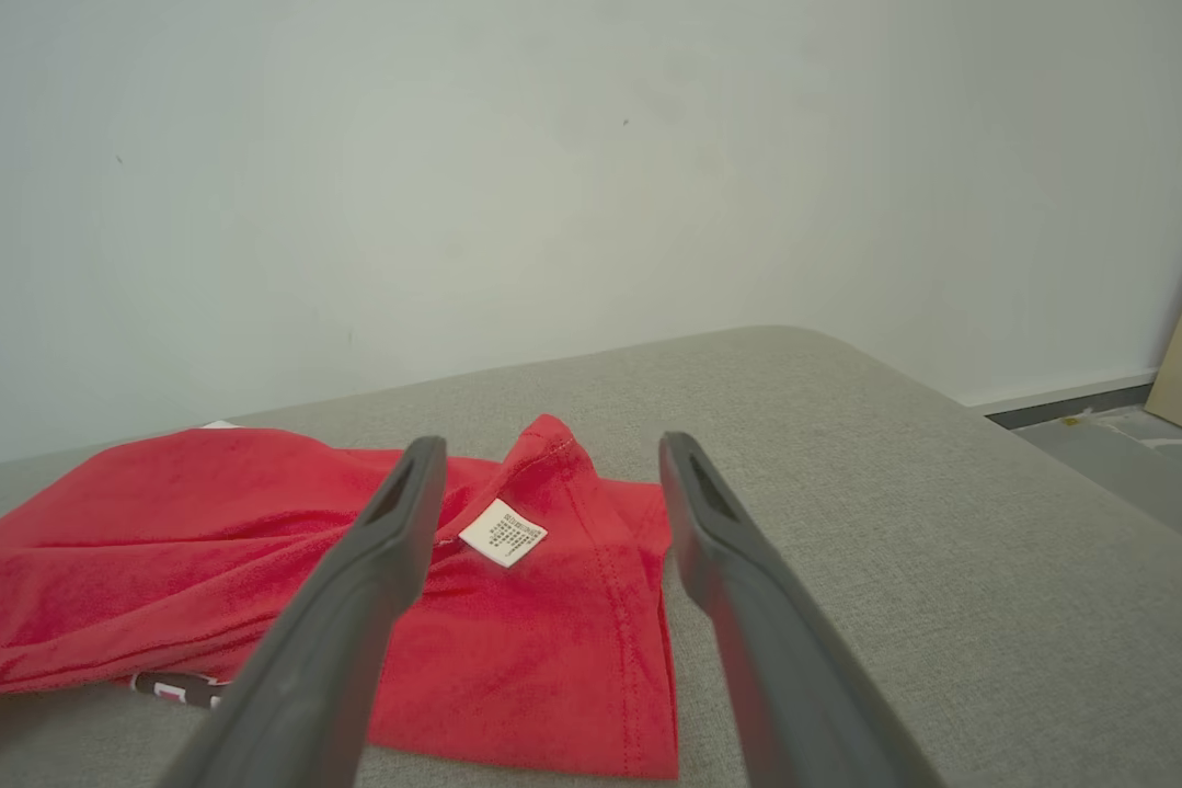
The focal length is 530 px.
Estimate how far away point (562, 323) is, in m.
0.690
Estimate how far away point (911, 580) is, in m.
0.234
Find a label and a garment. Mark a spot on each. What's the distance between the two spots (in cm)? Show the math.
Label: pixel (503, 533), depth ≈ 24.1 cm
Garment: pixel (144, 548), depth ≈ 24.4 cm
Gap in the image plane ≈ 16.9 cm
Depth gap = 24.4 − 24.1 = 0.3 cm
Straight-line distance = √(gap in the image plane² + depth gap²) = √(16.9² + 0.3²) = 16.9 cm
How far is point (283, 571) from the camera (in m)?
0.237
